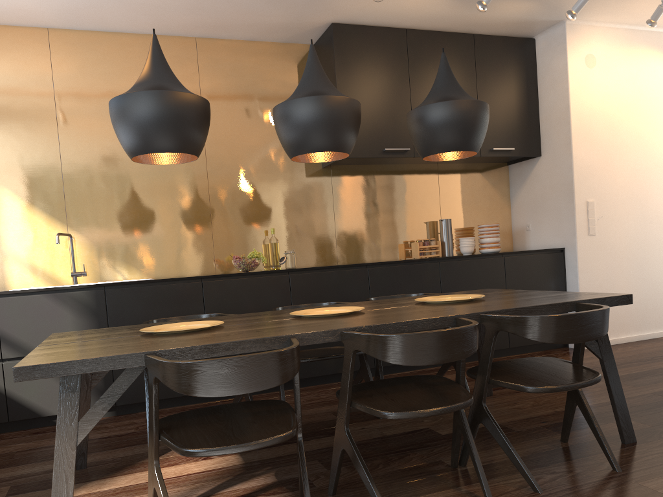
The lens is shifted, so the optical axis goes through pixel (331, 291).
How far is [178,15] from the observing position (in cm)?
418

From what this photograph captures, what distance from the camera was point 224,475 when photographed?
8.45ft

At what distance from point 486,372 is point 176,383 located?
4.11 feet

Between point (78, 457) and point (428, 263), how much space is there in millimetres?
2892

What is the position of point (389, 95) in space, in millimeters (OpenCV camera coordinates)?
(472, -1598, 4664)

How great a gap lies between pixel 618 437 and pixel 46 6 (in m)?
4.37

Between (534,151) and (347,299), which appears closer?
(347,299)

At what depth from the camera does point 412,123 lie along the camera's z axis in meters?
2.83

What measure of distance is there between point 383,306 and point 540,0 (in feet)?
9.99

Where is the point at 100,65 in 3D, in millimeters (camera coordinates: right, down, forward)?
(-1756, -1720, 4345)

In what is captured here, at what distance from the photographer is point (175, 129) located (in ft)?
7.45

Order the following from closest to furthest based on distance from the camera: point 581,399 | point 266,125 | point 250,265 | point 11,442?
1. point 581,399
2. point 11,442
3. point 250,265
4. point 266,125

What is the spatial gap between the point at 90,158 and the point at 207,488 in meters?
2.95

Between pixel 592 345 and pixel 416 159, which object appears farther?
pixel 416 159

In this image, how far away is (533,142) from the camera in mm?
5172

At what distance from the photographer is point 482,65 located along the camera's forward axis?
4.96m

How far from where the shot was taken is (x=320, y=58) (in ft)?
15.7

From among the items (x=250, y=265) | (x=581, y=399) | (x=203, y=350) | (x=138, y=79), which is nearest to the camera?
(x=203, y=350)

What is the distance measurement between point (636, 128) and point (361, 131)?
2537mm

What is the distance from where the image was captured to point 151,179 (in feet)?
14.7

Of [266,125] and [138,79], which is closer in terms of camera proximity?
[138,79]

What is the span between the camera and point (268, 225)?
4830mm

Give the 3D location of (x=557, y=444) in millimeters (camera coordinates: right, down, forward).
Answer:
(1050, 712, 2656)
